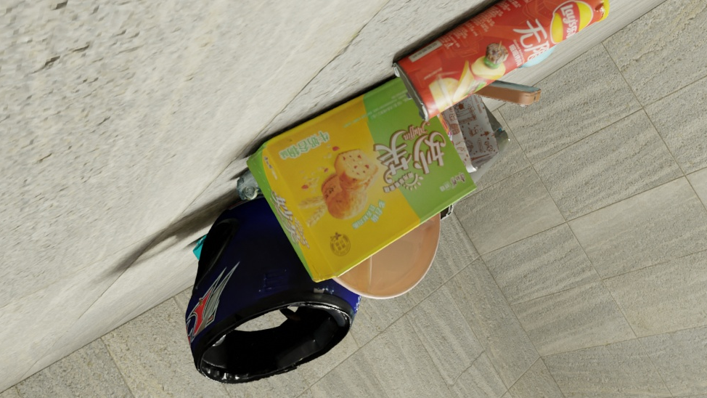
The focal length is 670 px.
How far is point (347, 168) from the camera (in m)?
0.704
